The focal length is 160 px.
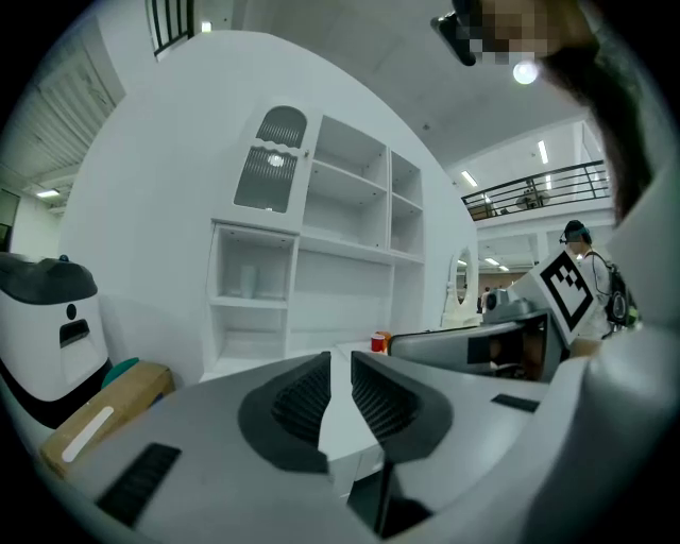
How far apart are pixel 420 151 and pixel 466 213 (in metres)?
1.028

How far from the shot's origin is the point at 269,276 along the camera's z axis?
0.693 m

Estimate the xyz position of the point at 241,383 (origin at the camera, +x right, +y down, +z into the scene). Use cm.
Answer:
(-4.7, 5.3, 6.1)

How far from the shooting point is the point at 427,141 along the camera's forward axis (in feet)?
12.056

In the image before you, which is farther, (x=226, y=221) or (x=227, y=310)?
(x=227, y=310)

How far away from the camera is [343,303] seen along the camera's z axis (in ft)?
2.854

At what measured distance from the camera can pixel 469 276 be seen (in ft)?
5.253

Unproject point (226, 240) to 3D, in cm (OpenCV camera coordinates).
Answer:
(-42.8, -12.0, 52.3)

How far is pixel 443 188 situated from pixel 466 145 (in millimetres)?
4106

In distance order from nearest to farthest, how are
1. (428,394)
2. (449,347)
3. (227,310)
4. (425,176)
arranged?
(428,394) < (449,347) < (227,310) < (425,176)

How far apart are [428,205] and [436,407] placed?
5.125 feet

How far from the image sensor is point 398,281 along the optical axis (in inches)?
39.27

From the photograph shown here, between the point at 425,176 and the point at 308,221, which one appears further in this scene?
the point at 425,176

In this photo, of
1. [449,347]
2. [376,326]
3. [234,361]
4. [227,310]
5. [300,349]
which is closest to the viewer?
[449,347]

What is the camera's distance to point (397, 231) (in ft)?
3.210

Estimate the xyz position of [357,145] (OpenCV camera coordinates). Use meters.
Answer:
(0.092, -0.706, 0.747)

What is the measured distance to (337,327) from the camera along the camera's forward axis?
84.6cm

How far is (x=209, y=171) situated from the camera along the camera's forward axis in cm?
56.9

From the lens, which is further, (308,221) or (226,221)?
(308,221)

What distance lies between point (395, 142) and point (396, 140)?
0.045 metres

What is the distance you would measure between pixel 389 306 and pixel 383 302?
6.6 centimetres

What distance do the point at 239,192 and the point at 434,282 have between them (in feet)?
4.658

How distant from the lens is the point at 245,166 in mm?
442
